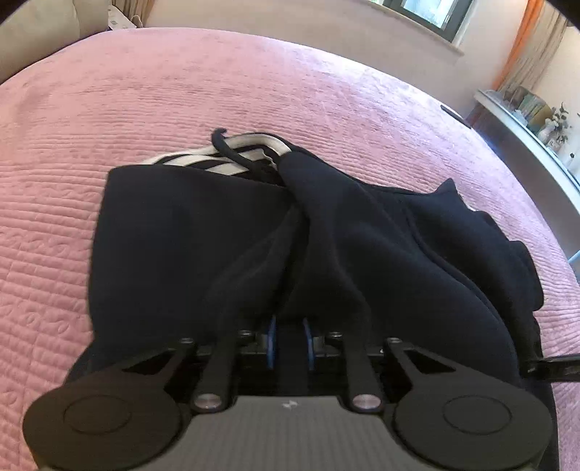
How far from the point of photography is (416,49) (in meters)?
1.268

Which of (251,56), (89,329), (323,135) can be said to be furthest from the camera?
(251,56)

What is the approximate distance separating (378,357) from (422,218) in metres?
0.169

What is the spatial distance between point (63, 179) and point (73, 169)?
15 millimetres

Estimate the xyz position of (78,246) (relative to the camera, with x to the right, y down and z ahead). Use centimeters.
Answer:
(-13.9, -0.6, 13.8)

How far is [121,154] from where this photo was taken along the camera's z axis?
0.656ft

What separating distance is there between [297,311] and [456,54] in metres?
2.196

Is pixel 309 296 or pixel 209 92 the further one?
pixel 209 92

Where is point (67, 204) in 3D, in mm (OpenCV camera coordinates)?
(-171, -40, 153)

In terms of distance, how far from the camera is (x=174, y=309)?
0.124m

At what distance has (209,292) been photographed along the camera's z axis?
13.3 centimetres

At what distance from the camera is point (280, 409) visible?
0.188 ft

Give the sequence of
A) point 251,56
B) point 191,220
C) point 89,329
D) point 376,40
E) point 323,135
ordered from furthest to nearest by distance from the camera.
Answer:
point 376,40 > point 251,56 > point 323,135 > point 191,220 > point 89,329

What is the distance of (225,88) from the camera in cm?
33.8

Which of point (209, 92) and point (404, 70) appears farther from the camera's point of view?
point (404, 70)

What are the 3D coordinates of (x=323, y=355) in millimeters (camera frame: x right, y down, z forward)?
(13, 36, 92)

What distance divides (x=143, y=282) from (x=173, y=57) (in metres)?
0.553

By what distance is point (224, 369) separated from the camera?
0.074 meters

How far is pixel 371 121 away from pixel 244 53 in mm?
399

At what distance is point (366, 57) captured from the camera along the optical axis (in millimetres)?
1361

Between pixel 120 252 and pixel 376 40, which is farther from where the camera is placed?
pixel 376 40

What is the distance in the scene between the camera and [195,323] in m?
0.122

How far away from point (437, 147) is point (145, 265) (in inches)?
20.83
